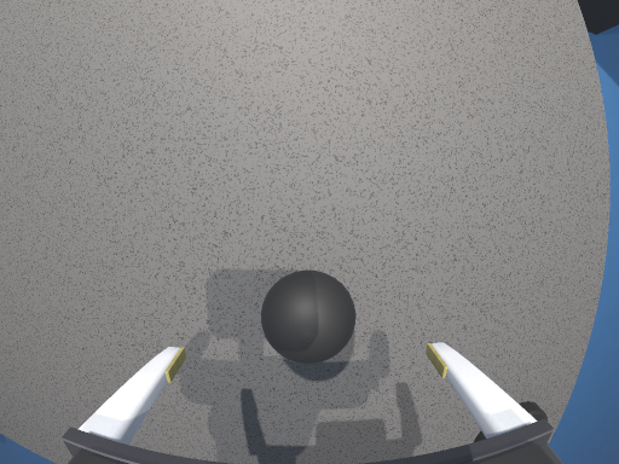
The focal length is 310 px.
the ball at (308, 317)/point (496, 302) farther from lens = point (496, 302)
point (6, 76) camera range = 17.6 cm
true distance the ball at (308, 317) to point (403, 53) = 18.1 cm
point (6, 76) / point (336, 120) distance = 34.9 cm
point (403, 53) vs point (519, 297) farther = point (519, 297)
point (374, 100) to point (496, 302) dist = 17.9 cm
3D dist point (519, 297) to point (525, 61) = 19.5 cm
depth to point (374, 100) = 18.5 cm
